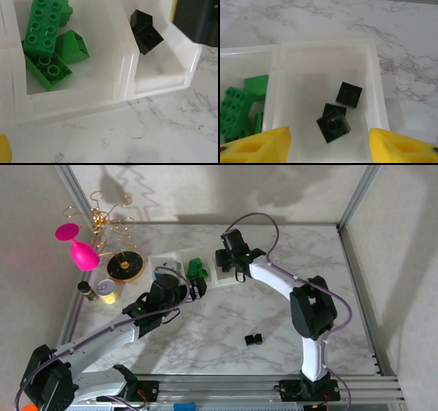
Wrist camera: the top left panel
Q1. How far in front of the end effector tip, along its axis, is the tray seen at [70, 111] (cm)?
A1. 12.4 cm

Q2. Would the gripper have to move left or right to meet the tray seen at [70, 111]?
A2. left

